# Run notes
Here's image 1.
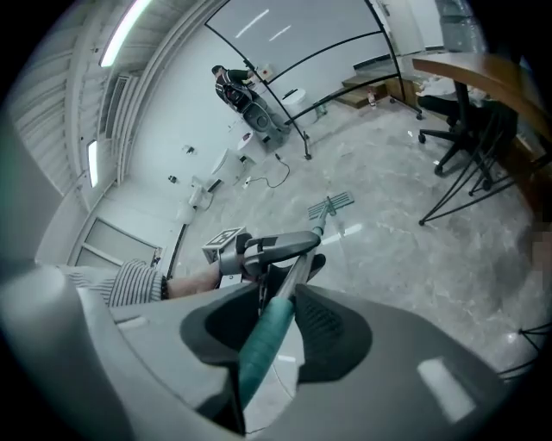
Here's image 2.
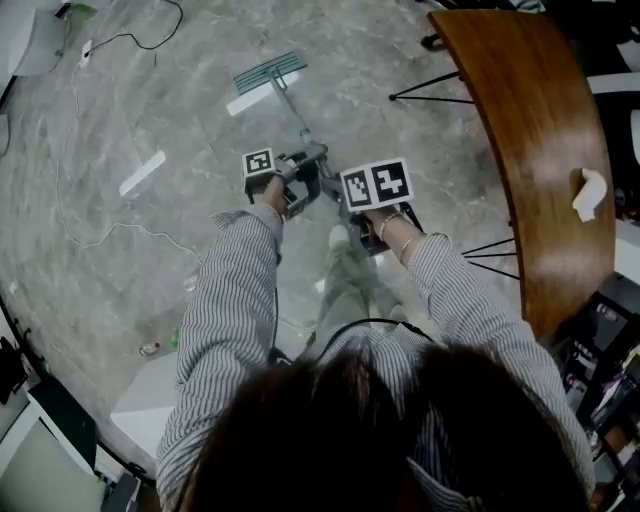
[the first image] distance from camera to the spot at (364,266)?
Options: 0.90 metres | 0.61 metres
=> 0.61 metres
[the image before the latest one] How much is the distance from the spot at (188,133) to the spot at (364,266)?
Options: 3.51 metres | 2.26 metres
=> 3.51 metres
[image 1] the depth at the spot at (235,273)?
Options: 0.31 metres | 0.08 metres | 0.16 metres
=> 0.16 metres
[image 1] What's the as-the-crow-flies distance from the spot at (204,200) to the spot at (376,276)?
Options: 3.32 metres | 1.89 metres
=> 3.32 metres
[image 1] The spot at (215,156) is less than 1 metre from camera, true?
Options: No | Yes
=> No
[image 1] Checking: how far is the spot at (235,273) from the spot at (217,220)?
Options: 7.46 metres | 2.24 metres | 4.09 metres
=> 2.24 metres
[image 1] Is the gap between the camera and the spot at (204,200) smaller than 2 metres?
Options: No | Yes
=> No
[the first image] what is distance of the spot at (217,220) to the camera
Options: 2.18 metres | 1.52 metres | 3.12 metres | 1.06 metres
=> 2.18 metres
